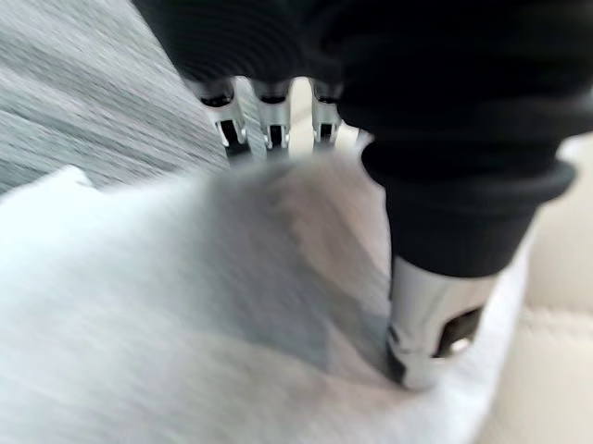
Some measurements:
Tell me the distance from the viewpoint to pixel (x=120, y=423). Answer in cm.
10 cm
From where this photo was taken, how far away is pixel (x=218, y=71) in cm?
8 cm
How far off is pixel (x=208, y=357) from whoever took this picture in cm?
11 cm
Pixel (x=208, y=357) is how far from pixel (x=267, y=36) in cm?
11 cm
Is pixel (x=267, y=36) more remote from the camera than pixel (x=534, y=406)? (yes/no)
No
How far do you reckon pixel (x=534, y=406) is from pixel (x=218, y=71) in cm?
15 cm
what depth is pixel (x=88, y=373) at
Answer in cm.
10 cm
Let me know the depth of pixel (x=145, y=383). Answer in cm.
10 cm
